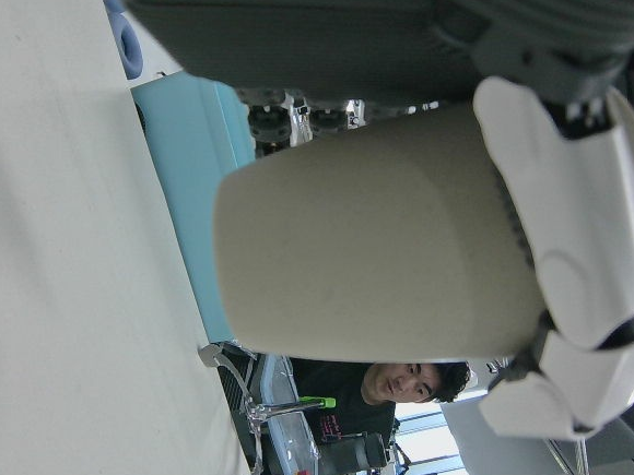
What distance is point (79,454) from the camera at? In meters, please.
I'd estimate 0.31 meters.
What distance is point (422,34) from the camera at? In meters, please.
I'd estimate 0.08 meters.
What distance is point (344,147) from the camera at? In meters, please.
I'd estimate 0.12 meters.
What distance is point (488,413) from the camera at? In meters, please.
I'd estimate 0.11 meters.
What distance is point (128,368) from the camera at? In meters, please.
I'd estimate 0.40 meters.
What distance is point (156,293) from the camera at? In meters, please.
I'd estimate 0.48 meters.
